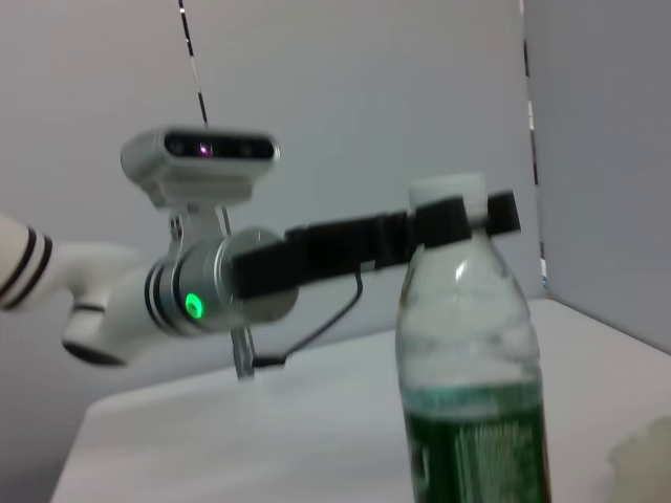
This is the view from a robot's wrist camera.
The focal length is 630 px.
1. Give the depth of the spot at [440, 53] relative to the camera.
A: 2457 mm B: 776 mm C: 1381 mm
B
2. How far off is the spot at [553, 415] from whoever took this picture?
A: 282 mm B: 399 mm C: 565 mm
C
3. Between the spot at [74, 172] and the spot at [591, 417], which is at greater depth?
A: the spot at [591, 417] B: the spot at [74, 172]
B
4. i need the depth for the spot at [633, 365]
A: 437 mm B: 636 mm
B
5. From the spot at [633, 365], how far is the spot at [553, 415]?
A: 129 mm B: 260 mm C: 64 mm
A
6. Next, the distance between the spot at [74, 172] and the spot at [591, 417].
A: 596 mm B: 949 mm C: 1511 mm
A
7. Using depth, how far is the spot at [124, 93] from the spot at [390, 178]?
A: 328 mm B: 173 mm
A
